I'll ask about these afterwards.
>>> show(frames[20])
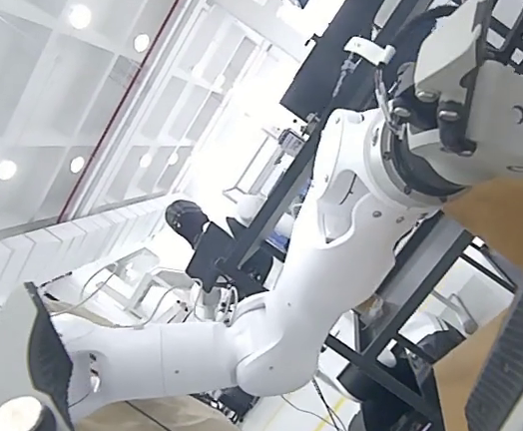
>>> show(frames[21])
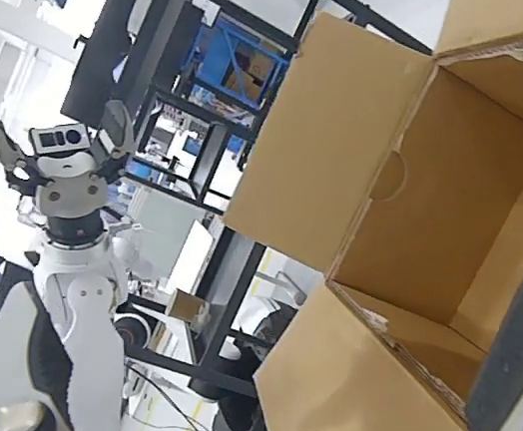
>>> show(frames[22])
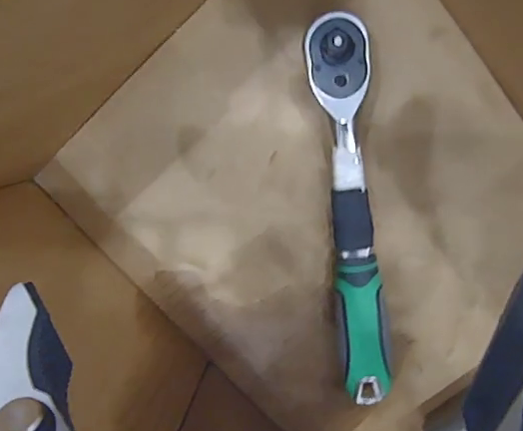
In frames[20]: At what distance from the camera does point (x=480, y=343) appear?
41.4 cm.
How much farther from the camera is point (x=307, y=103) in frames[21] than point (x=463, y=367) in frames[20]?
6.5 cm.
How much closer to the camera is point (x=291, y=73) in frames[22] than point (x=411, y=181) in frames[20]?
6.4 cm.
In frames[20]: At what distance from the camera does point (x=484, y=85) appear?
22.7 cm.
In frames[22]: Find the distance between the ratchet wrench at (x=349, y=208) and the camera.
24.5 cm.
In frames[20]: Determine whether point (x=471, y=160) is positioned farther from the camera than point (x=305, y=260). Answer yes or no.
No.
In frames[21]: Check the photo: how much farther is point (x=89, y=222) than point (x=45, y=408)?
46.4 cm.
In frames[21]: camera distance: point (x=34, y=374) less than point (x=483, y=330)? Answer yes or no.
Yes.
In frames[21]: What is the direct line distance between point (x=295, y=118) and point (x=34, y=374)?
41.0 cm.
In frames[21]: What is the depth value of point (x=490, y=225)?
48.4 cm.
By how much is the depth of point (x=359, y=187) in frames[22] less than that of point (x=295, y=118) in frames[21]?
23.5 cm.
